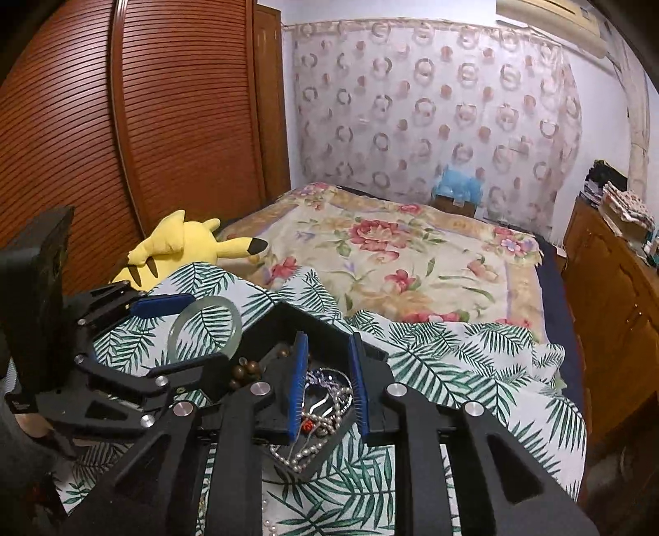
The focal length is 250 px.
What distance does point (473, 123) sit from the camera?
1335 millimetres

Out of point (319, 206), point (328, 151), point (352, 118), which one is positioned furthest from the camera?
point (328, 151)

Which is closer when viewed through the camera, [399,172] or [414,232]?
[414,232]

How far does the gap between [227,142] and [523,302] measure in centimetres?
139.5

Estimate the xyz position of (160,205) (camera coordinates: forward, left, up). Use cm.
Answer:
(81.6, 66.3, 28.6)

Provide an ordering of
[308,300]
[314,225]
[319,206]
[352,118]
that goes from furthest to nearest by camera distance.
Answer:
[352,118] → [319,206] → [314,225] → [308,300]

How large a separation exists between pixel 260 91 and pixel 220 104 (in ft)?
0.875

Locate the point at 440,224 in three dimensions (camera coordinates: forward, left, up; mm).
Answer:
(1114, -533, 254)

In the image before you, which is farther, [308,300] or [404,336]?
[308,300]

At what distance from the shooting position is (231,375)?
0.752 ft

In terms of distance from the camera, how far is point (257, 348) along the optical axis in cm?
25.8

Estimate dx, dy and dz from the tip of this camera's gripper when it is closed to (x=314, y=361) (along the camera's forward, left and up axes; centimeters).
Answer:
(13.7, 1.7, -5.4)

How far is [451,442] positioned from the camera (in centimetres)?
6.4

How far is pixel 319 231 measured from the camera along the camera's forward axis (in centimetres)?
110.0

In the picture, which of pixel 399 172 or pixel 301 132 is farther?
pixel 301 132

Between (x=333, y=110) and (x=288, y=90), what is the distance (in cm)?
49.9

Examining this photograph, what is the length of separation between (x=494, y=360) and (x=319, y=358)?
1.464ft

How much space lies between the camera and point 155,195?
2.547 ft

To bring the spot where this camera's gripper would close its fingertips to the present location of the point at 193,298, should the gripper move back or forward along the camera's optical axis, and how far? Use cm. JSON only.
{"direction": "forward", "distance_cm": 6.8}

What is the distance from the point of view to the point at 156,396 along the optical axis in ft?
0.341

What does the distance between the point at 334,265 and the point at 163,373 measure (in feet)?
2.557

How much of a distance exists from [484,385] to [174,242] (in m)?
0.757

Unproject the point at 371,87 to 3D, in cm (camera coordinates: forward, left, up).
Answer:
(150.6, -32.8, 144.6)

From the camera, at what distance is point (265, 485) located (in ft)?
0.536

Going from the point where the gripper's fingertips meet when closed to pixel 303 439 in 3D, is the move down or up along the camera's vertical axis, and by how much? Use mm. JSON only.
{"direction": "down", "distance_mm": 108}

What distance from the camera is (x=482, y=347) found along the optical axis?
1.633 feet

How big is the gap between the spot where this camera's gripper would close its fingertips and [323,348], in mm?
128
